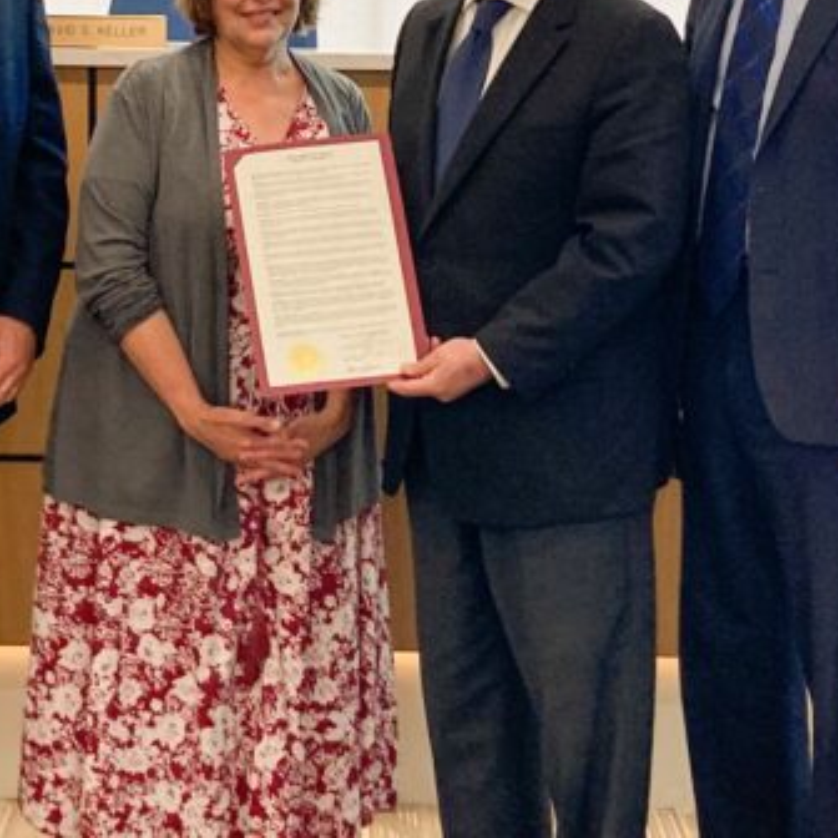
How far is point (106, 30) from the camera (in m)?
3.043
